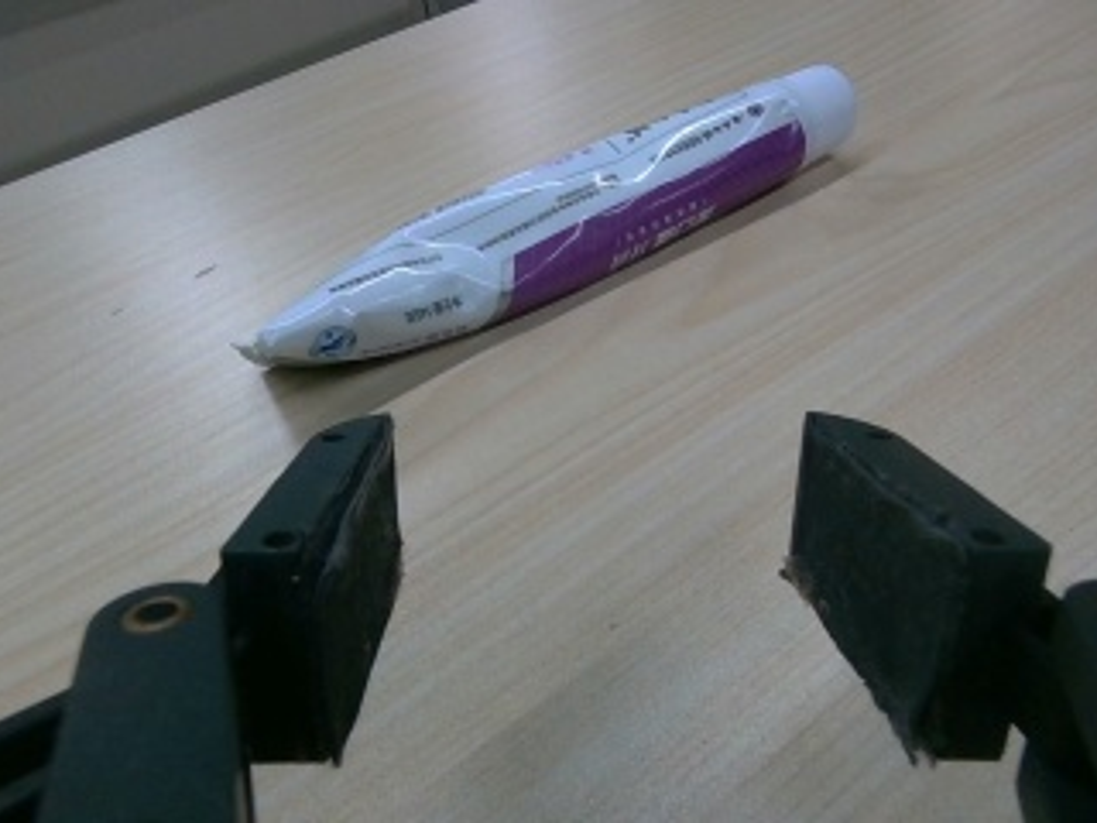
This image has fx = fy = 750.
Judging by the image, how wide do you think the white-and-purple toothpaste tube is?
=> 0.036 m
What's the biggest dimension of the white-and-purple toothpaste tube?
=> 0.189 m
